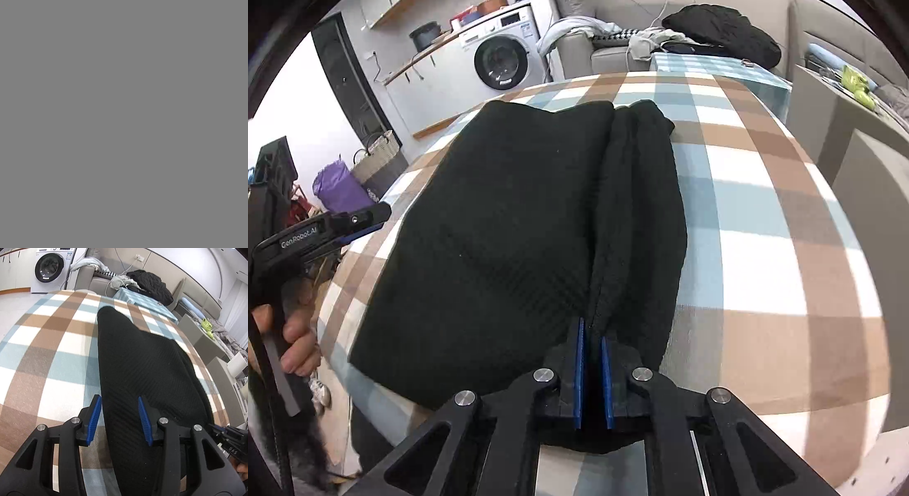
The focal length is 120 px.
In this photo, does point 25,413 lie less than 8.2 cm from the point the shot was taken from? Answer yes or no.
No.
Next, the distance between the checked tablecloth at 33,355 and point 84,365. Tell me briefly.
The checked tablecloth at 33,355 and point 84,365 sit about 11.5 cm from each other.
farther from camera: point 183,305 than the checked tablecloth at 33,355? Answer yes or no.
Yes.
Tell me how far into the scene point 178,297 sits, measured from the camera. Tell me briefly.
The camera sees point 178,297 at a depth of 249.8 cm.
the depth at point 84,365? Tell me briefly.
The z-distance from the camera to point 84,365 is 23.3 cm.
